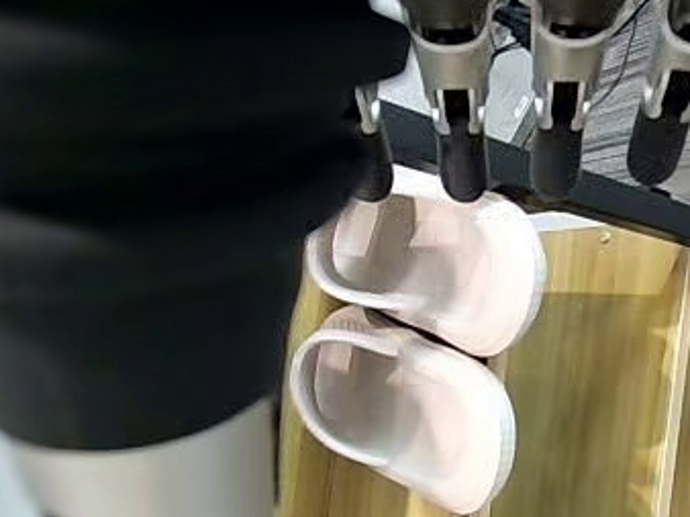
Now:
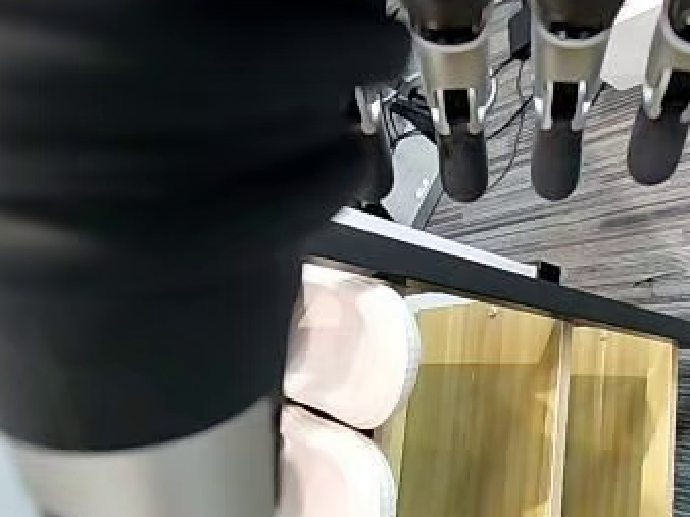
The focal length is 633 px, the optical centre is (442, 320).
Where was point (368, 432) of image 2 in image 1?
[483, 359]
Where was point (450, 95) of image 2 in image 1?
on the gripper
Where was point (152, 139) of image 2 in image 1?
on the gripper
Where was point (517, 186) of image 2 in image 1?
[627, 102]
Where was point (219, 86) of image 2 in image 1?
on the gripper
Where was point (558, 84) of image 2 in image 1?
on the gripper
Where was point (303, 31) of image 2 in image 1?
on the gripper
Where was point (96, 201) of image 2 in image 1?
on the gripper
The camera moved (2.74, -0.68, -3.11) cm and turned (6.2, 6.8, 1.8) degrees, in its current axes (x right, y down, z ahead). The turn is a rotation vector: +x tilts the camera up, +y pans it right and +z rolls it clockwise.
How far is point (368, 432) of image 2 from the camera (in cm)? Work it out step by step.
Same point in image 1: (483, 359)
Lens distortion: small
Without the rotation = (483, 359) rotated by (-6.2, -6.8, -1.8) degrees = (410, 428)
Parallax in x = 410 − 368 = 42 px
Pixels from centre = 410 − 442 = -32 px
Depth = (focal length × move right − pixels from centre × move ahead) ÷ parallax = (633 × 2.74 − (-32) × (-3.11)) ÷ 42 = (1734.42 − 99.52) ÷ 42 = 1634.9 ÷ 42 = 38.9 cm
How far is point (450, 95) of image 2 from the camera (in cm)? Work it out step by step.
Same point in image 1: it moves with the camera, so can't triangulate
Depth by eye ≈ 14.9 cm
